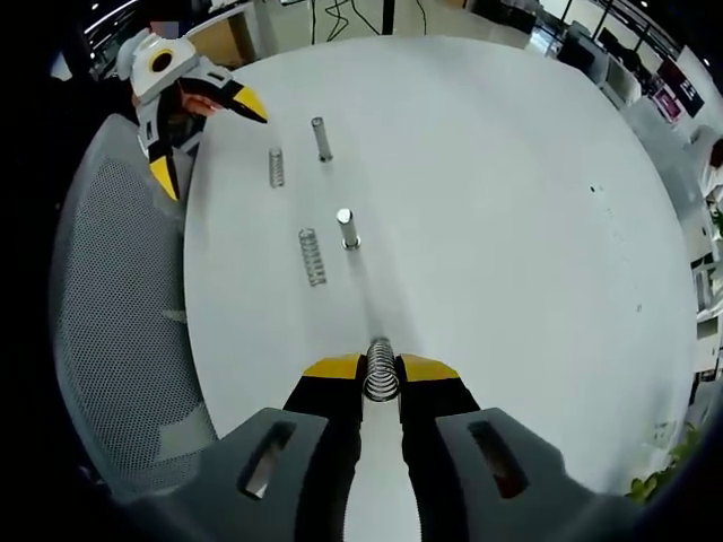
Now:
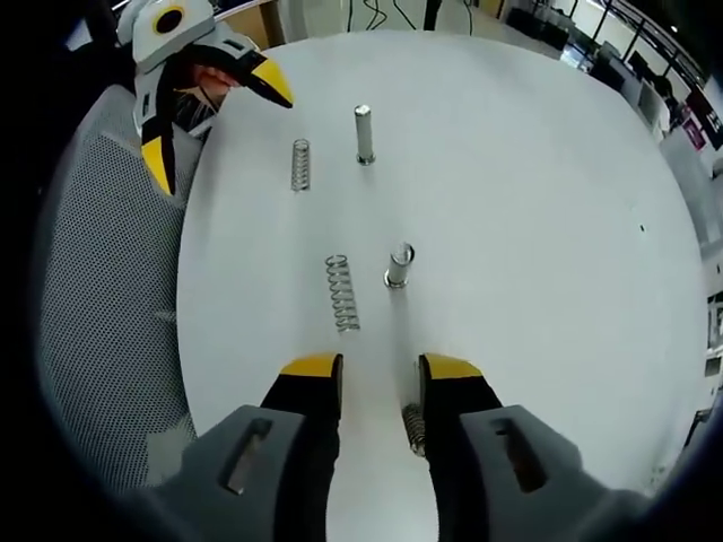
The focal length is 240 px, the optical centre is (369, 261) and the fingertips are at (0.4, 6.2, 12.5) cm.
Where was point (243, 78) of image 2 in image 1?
[226, 102]
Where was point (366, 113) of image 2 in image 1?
[320, 124]
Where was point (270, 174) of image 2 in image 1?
[252, 177]
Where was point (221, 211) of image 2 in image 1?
[217, 213]
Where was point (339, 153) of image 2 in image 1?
[305, 154]
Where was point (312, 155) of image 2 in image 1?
[284, 159]
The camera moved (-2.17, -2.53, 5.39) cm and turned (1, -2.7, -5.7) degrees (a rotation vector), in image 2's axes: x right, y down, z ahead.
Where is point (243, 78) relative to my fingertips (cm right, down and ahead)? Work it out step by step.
Match in image 1: (226, 102)
Lens distortion: too large to triangulate
Depth by eye ≈ 13.2 cm
Right of the camera ≈ -10.3 cm
Down from the camera ≈ -15.0 cm
From the fingertips = (right, down, depth) − fingertips = (-10.3, -15.0, 13.2) − (0.4, 6.2, 12.5) = (-10.7, -21.2, 0.7) cm
Would closing now pinch that exact spot? no
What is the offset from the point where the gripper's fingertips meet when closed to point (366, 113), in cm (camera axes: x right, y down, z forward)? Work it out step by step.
Match in image 1: (320, 124)
Lens distortion: too large to triangulate
Depth by eye ≈ 15.0 cm
Right of the camera ≈ -0.2 cm
Down from the camera ≈ -10.7 cm
From the fingertips = (right, down, depth) − fingertips = (-0.2, -10.7, 15.0) − (0.4, 6.2, 12.5) = (-0.6, -16.9, 2.5) cm
Would closing now pinch that exact spot? no
